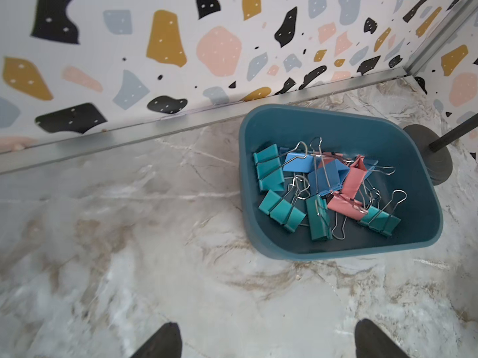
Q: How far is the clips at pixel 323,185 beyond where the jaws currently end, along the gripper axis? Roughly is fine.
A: 0.20 meters
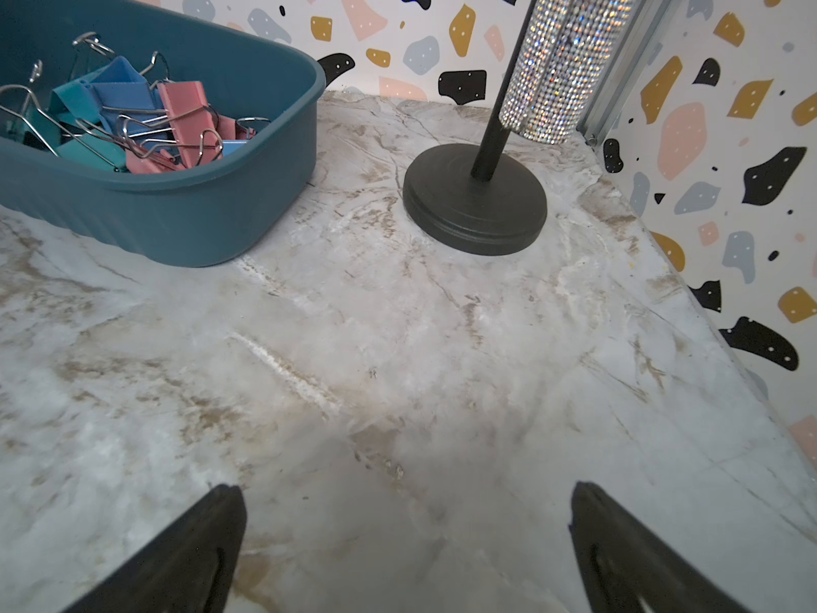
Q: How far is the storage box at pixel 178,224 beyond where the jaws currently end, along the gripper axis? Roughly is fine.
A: 0.10 meters
